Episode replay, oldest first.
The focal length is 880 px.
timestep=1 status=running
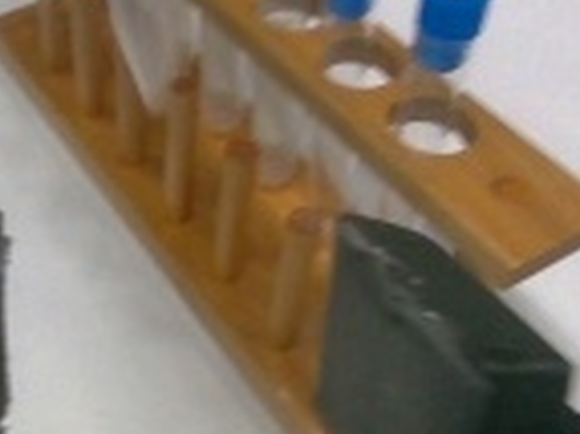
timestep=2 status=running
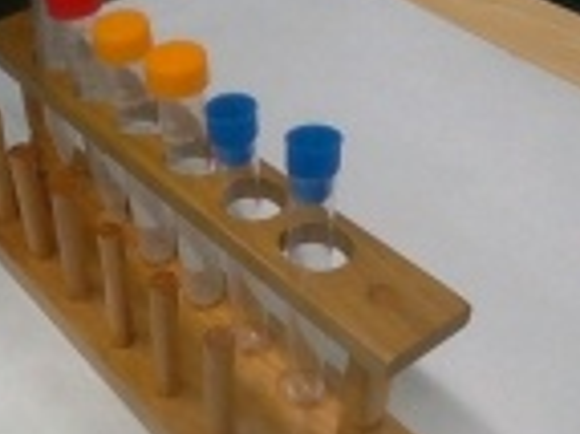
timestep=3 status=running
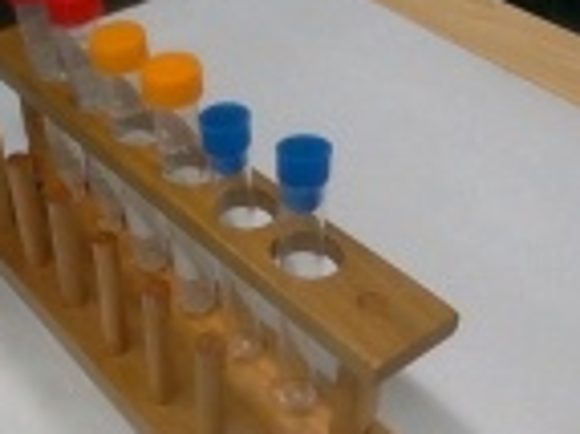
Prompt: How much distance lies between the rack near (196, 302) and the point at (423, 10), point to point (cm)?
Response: It's about 35.9 cm.

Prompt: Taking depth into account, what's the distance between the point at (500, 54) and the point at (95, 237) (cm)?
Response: Estimated: 36.9 cm.

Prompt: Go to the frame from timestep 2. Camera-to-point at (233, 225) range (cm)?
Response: It's 28.8 cm away.

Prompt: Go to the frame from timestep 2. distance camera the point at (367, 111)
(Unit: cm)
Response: It's roughly 49.1 cm from the lens.

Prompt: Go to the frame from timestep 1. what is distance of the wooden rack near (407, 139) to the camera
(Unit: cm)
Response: Approximately 24.6 cm.

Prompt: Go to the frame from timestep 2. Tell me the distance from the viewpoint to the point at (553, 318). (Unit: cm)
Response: Close to 38.7 cm.

